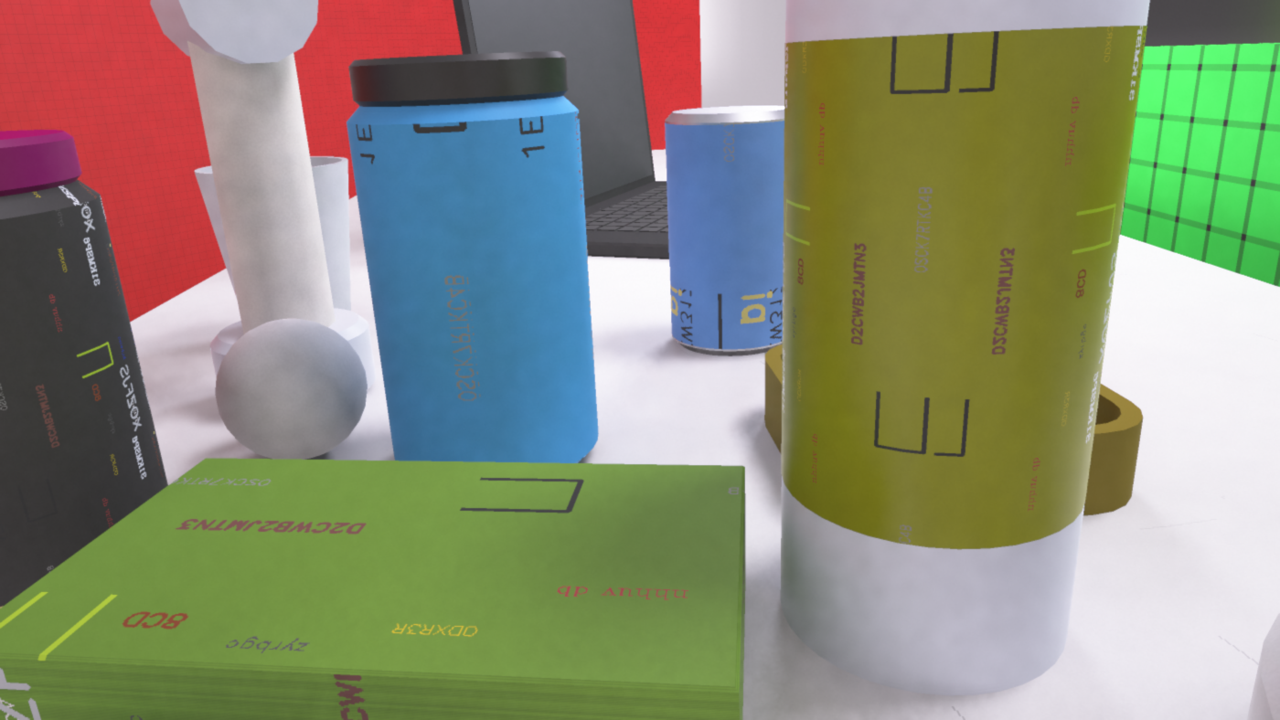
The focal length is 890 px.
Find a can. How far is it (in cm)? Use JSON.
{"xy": [726, 227], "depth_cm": 43.8}
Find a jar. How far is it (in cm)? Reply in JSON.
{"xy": [476, 255], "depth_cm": 29.3}
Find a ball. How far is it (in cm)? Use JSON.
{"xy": [291, 389], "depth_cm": 33.1}
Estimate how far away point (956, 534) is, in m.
0.200
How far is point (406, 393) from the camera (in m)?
0.316
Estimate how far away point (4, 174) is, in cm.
24.1
